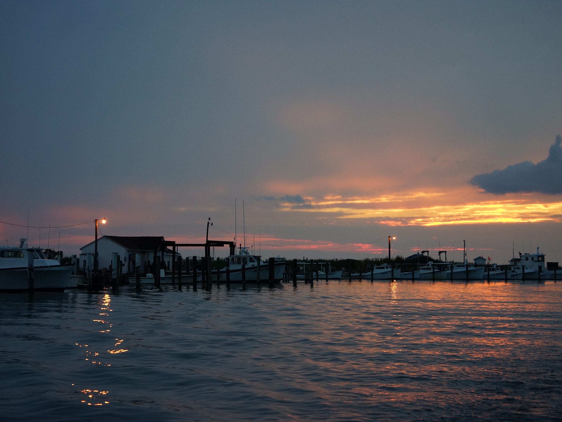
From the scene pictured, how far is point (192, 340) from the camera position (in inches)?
634

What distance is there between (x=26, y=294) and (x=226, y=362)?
28.6 metres

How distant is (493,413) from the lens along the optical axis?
8691 mm

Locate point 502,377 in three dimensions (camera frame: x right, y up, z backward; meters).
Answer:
(5.07, -3.81, -11.25)

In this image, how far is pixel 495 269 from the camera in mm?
78622

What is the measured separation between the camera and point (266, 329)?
18.9 metres

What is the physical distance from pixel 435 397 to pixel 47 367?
9025 millimetres

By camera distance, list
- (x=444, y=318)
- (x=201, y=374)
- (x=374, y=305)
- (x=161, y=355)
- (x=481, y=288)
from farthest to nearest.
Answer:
(x=481, y=288) > (x=374, y=305) > (x=444, y=318) > (x=161, y=355) > (x=201, y=374)

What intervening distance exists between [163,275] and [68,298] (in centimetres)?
1850

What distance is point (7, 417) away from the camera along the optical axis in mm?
8291

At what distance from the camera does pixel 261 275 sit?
5555cm

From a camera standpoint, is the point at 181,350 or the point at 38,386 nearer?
the point at 38,386

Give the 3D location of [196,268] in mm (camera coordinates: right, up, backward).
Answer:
(-7406, -5062, -43099)

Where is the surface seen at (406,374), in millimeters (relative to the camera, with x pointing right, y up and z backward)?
(2954, -3832, -11558)

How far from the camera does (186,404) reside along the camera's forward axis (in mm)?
9164

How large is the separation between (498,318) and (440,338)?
797cm

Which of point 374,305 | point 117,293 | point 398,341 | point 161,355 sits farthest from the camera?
point 117,293

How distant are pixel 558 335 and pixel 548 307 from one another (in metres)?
12.6

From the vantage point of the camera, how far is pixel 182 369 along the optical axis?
1193 cm

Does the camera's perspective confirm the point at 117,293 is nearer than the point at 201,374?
No

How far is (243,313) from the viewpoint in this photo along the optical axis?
80.1 feet

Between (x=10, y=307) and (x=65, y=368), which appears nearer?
(x=65, y=368)

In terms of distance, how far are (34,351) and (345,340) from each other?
9.34 metres
